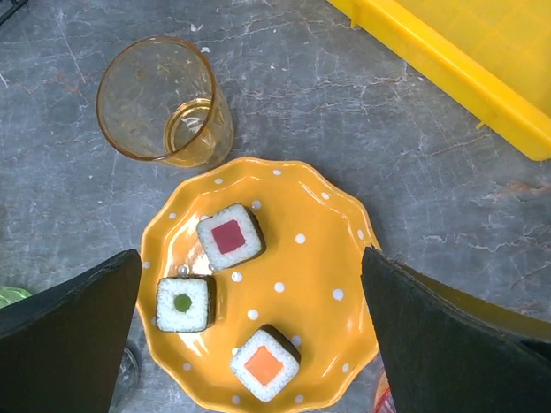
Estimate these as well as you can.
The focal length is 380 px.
Input: What's the fingertip-to-target distance if the target is the yellow tray at pixel <526, 57>?
Output: 11.0 inches
Input: Would the gripper still be short of the dotted yellow plate at pixel <292, 291> after advancing 5 inches in the direction it points? Reply YES or NO.
Output: NO
Input: Exercise: find the lateral displacement from the fingertips to the dotted yellow plate at pixel <292, 291>.
Output: 1.3 inches to the right
